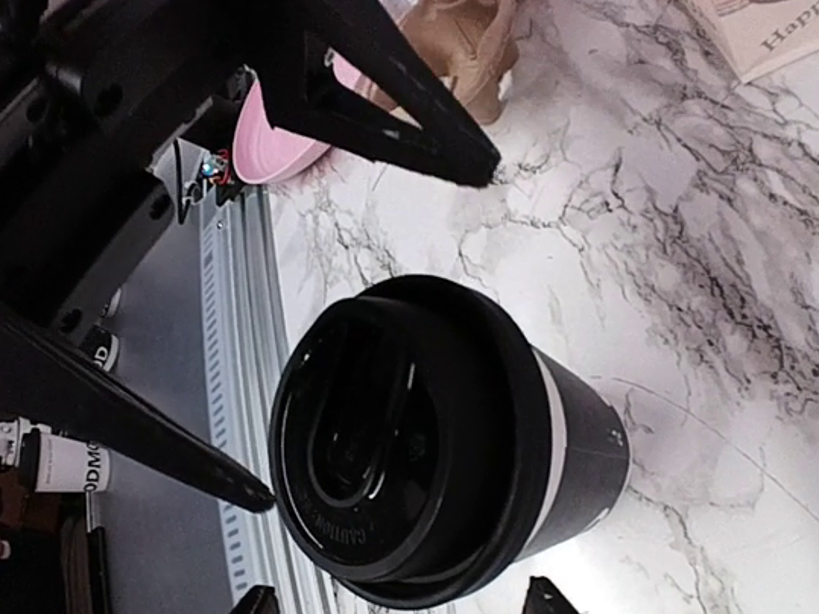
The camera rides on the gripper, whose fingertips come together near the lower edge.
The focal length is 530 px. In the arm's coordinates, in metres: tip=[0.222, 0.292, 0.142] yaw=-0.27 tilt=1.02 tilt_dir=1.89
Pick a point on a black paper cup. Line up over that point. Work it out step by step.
Black paper cup: at (439, 452)
Spot straight below the gripper: (457, 599)
Offset right in the picture ~ 0.005 m (measured parallel to the ground, though from here the point appears left of the landing spot)
Offset up in the picture ~ 0.033 m
Picture right, in the arm's axes = (cos(yaw), sin(yaw)) = (cos(-0.27), sin(-0.27)) = (0.964, -0.267)
Picture up, in the arm's axes = (-sin(yaw), cos(yaw)) = (0.267, 0.964)
Move = offset right * picture right + offset up * picture up = 0.005 * (0.964, -0.267) + 0.033 * (0.267, 0.964) = (0.014, 0.030) m
New position = tip + move = (0.222, 0.292) + (0.014, 0.030) = (0.236, 0.322) m
Length of the move = sqrt(0.014**2 + 0.030**2) = 0.033 m
Lined up before the move (within 0.02 m)? 0.033 >= 0.02, so no
